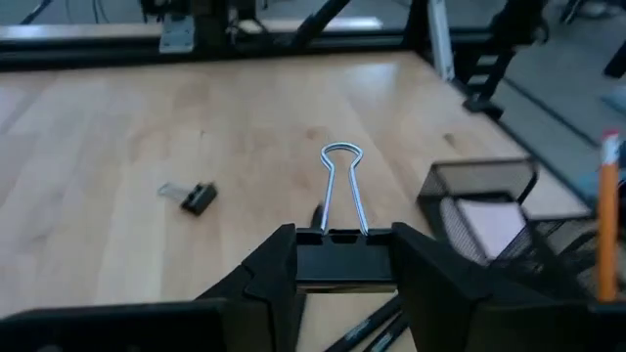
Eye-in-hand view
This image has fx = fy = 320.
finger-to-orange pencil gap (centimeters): 17.1
